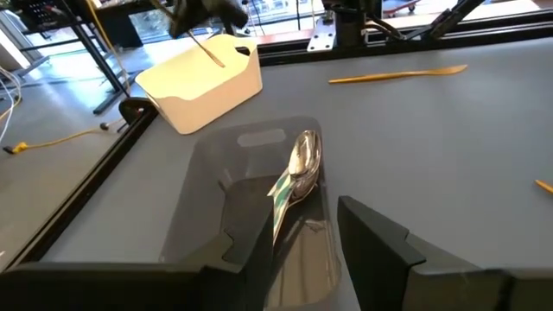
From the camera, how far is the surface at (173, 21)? 0.377 m
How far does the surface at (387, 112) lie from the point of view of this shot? 0.404 m
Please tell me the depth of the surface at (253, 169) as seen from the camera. 0.354 m
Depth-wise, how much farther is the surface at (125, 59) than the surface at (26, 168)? 1.177 m
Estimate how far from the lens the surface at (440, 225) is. 0.272 m
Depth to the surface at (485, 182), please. 0.293 m
